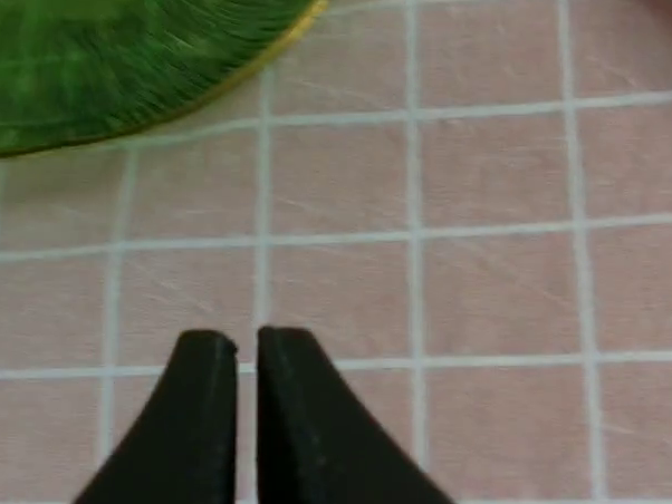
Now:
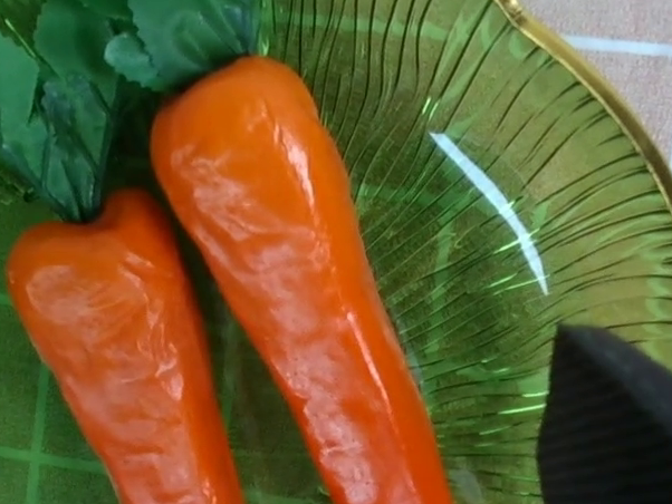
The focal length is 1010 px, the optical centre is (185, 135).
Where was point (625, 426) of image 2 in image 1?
on the gripper
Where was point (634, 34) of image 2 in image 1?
out of view
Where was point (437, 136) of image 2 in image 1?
out of view
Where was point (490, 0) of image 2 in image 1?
out of view
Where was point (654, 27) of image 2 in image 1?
out of view
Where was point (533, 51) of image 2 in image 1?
out of view
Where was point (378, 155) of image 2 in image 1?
out of view
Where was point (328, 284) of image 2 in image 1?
out of view
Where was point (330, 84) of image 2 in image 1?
out of view
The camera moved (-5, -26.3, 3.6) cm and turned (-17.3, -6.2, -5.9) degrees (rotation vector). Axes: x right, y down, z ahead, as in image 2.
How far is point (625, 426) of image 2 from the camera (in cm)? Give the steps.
Match in image 1: it moves with the camera, so can't triangulate
Depth by eye ≈ 9.9 cm
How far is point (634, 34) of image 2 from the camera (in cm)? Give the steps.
Match in image 1: out of view, so can't triangulate
Depth by eye ≈ 23.2 cm
